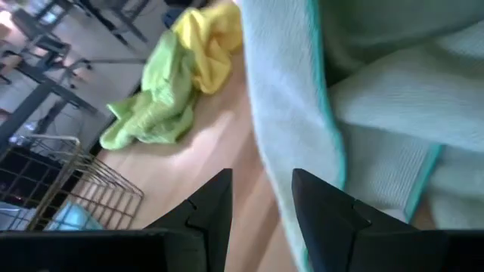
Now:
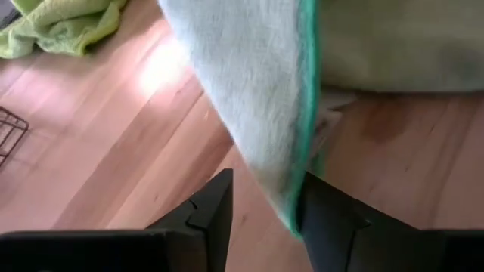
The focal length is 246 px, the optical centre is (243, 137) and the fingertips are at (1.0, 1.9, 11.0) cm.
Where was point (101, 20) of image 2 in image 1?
[182, 118]
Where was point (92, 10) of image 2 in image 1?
[175, 113]
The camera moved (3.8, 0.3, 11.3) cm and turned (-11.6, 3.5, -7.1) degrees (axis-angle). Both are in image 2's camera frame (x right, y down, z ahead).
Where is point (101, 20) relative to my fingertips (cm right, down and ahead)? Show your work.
Match in image 1: (182, 118)
Lens distortion: small
Corrected for the turn = (182, 118) rotated by (11.6, -3.5, 7.1) degrees = (169, 57)
Parallax in x = 169 - 101 = 68 px
Pixels from centre = 169 - 243 = -74 px
Depth = (focal length × move right - pixels from centre × move ahead) / parallax = (246 × 3.8 - (-74) × 11.3) / 68 = (934.8 - (-836.2)) / 68 = 1771 / 68 = 26.0 cm
Right of the camera ≈ -15.3 cm
Down from the camera ≈ -12.6 cm
Offset = (right, down, depth) - fingertips = (-15.3, -12.6, 26.0) - (1.0, 1.9, 11.0) = (-16.3, -14.5, 15.0) cm
Is that point where the fingertips would close? no
